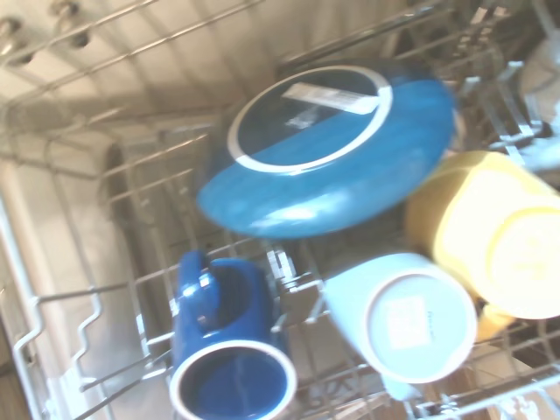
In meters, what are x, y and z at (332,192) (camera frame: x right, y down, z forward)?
(0.028, -0.013, 0.333)

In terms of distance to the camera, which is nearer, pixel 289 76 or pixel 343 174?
pixel 343 174

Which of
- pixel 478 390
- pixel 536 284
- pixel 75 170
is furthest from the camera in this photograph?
pixel 75 170

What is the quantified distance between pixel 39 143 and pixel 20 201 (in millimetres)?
64

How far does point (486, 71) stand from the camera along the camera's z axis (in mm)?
465

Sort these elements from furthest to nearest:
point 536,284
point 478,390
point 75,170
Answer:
1. point 75,170
2. point 478,390
3. point 536,284

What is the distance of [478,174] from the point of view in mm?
366

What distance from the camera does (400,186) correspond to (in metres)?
0.333

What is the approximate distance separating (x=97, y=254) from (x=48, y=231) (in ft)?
0.166

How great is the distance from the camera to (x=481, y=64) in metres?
0.467

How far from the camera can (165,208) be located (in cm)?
58.0

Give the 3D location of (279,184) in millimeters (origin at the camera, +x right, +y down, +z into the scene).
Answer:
(-6, -19, 349)

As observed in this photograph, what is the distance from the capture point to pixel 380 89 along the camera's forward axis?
0.379 meters

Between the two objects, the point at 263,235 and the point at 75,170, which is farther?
the point at 75,170

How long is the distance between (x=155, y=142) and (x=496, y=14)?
37.0 cm

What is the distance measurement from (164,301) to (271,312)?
0.678 feet

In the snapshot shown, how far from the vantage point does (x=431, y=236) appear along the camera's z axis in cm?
37.3

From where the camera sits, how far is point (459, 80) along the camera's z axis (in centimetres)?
47.2

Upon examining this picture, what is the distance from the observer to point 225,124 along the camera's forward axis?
16.69 inches

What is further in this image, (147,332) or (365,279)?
(147,332)

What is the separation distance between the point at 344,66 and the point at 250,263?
17.4 cm

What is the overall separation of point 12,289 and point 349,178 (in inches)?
14.10

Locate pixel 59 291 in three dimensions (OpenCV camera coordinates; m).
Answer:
(-0.219, 0.076, 0.507)
